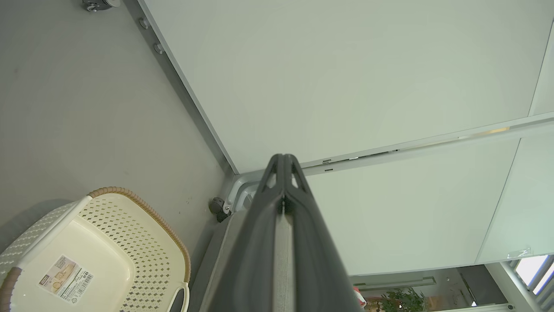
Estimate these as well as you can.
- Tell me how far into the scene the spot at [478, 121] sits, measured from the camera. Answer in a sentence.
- The spot at [478, 121] has a depth from the camera of 73.7cm.
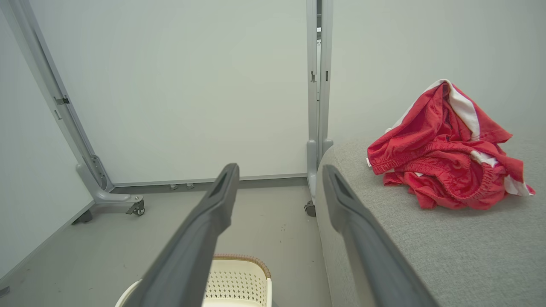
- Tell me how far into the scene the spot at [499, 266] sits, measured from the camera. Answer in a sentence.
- The spot at [499, 266] has a depth from the camera of 21.5cm.
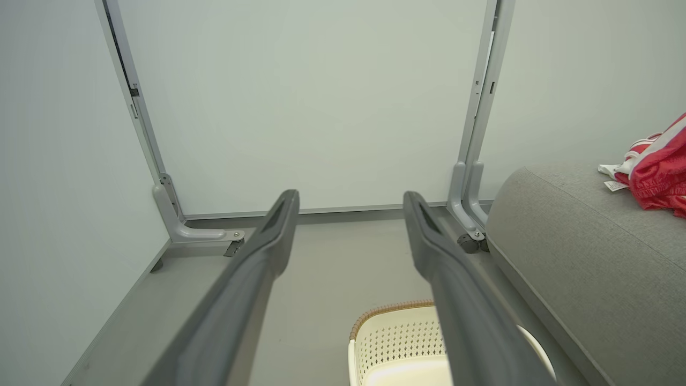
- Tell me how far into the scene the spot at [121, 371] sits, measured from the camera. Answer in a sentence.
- The spot at [121, 371] has a depth from the camera of 52.5cm.
